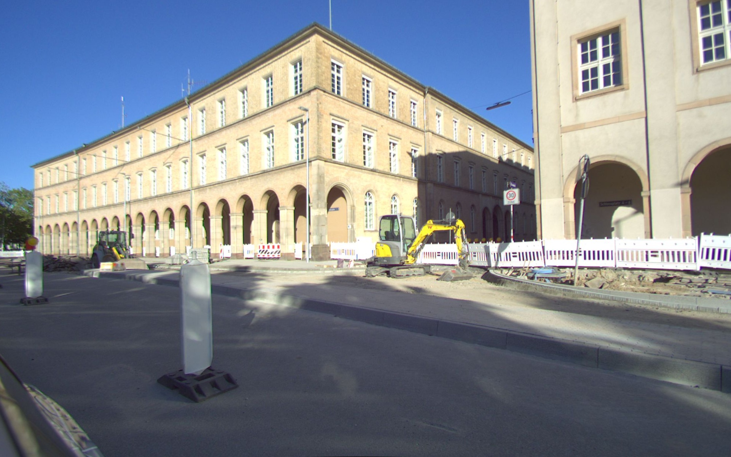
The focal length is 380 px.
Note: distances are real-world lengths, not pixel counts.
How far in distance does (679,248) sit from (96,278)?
21.5 m

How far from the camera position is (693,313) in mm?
6924

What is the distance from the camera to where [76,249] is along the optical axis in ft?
168

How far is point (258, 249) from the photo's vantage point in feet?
84.9

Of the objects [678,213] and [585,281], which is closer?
[585,281]

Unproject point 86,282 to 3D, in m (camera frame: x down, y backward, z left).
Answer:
(1.98, -14.07, 10.12)

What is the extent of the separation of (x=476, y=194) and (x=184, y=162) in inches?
1108

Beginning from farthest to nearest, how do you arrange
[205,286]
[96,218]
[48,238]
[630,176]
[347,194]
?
[48,238] > [96,218] > [347,194] > [630,176] > [205,286]

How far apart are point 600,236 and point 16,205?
89677 mm

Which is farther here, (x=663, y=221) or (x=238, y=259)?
(x=238, y=259)

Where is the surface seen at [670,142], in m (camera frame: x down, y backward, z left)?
(-2.57, -11.83, -9.68)

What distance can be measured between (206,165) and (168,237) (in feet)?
32.7

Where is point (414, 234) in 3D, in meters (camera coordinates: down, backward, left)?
(0.25, -14.85, -2.15)

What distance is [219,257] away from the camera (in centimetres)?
3071

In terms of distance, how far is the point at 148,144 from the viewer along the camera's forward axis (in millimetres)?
38423

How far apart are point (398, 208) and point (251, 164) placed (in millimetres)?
11187

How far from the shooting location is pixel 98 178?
45.9 metres

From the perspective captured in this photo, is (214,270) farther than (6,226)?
No

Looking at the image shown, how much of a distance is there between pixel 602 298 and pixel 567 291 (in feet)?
2.95

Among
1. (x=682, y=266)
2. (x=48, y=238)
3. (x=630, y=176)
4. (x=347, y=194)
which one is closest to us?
(x=682, y=266)

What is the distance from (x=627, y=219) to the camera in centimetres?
1495

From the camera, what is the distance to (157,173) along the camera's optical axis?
3702cm

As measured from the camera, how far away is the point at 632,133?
41.1 ft
